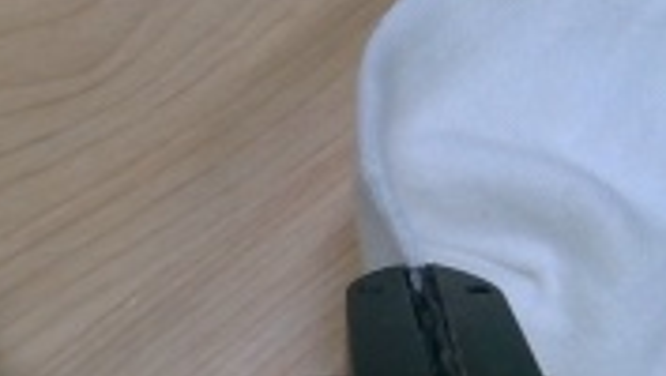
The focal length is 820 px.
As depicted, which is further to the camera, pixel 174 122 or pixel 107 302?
pixel 174 122

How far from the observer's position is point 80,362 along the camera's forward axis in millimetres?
142

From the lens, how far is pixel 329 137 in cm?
17.0

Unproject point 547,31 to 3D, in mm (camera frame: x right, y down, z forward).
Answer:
(35, -25, 139)

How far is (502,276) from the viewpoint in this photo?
0.388 feet

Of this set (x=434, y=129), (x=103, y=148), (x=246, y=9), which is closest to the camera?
(x=434, y=129)

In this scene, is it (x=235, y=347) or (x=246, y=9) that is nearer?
(x=235, y=347)

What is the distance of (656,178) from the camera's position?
12.8 cm

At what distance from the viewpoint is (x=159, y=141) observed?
167 millimetres

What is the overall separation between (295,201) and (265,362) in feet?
0.11

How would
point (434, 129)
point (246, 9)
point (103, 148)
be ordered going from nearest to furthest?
point (434, 129) < point (103, 148) < point (246, 9)

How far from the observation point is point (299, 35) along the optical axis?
0.18 meters

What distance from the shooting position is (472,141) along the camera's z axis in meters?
0.13

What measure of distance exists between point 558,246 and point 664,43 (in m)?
0.05

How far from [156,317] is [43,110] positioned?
51 millimetres

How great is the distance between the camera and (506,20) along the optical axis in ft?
0.45

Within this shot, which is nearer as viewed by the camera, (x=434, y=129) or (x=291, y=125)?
(x=434, y=129)

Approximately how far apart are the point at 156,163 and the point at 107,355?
4.1cm

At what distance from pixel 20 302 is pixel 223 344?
3.8 cm

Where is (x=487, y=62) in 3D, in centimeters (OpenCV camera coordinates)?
(2.5, -2.0, 13.5)

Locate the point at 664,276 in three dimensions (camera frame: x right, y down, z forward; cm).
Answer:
(4.8, 1.3, 11.7)

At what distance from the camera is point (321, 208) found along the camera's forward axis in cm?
16.2

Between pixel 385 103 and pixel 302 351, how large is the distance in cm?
4.9
